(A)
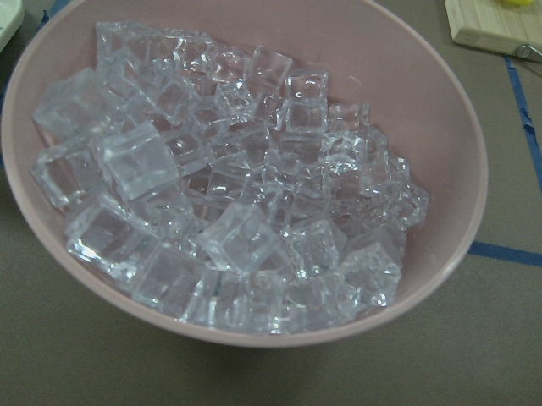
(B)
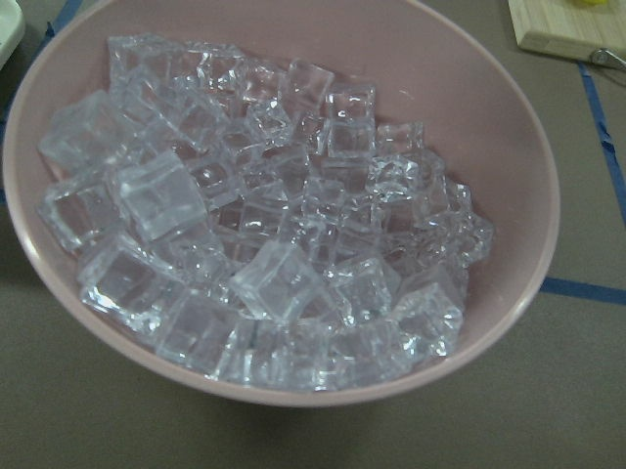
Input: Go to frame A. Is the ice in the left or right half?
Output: Left
